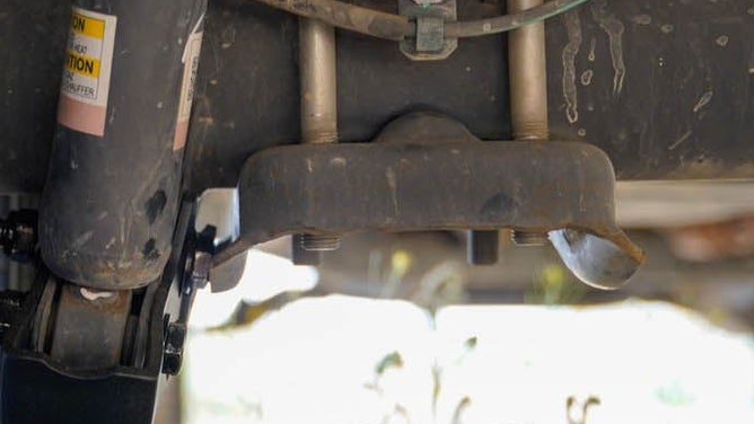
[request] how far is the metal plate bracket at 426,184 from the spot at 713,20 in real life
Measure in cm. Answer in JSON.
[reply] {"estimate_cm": 17.0}
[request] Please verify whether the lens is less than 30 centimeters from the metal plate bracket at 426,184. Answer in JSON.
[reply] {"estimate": false}
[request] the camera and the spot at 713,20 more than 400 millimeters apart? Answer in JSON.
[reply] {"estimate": true}
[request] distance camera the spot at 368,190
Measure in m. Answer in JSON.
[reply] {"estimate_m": 0.764}
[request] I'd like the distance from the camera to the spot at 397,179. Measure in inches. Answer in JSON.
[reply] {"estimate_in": 30.1}
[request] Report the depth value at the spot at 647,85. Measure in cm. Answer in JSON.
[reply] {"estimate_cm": 82.1}
